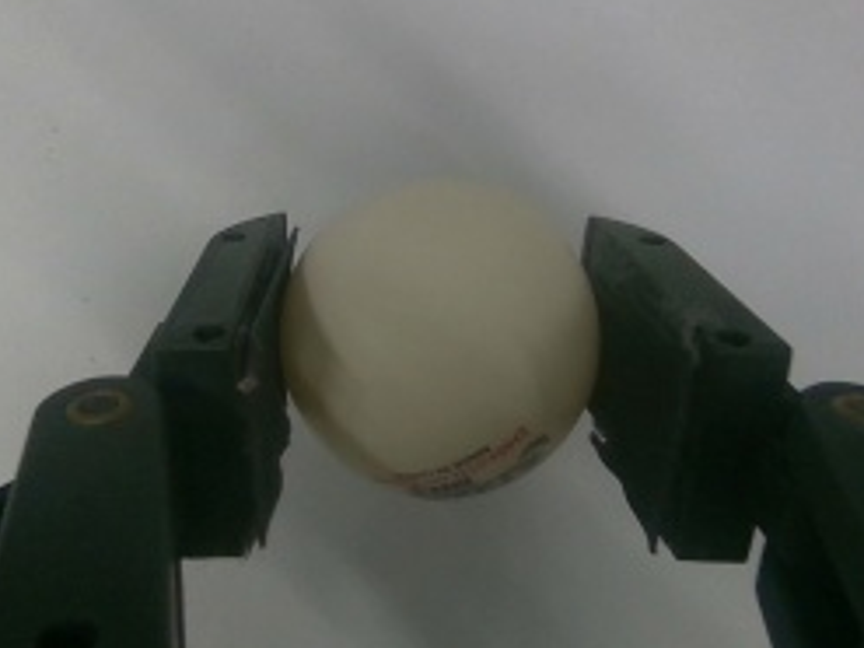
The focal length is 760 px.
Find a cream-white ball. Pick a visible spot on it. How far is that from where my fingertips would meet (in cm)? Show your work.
Where the fingertips would meet: at (419, 281), depth ≈ 11.2 cm
Cream-white ball: at (435, 345), depth ≈ 7.0 cm
Forward = object depth - fingertip depth = 7.0 - 11.2 = -4.2 cm
Right of the fingertips ≈ -0.2 cm
Down from the fingertips ≈ 0.3 cm
Total distance = √(forward² + right² + down²) = √((-4.2)² + (-0.2)² + 0.3²) = 4.2 cm
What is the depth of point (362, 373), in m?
0.070
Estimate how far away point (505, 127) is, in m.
0.157
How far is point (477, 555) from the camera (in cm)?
14.0
